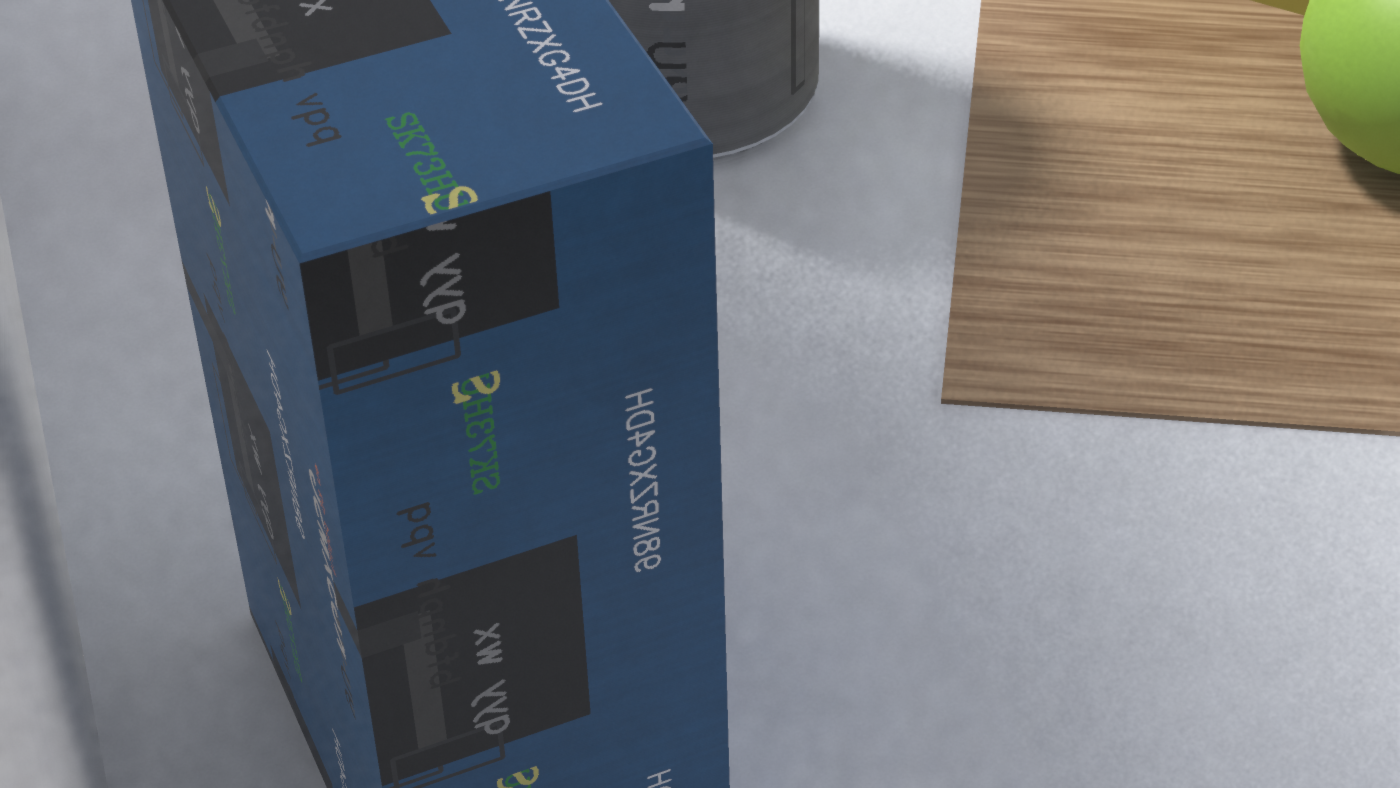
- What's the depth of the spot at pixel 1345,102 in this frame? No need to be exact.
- 62 cm
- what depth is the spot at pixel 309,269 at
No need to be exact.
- 38 cm
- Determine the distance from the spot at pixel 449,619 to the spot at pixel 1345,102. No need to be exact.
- 28 cm
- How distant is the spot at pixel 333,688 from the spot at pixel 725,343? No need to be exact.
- 16 cm
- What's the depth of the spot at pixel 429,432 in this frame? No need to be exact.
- 40 cm
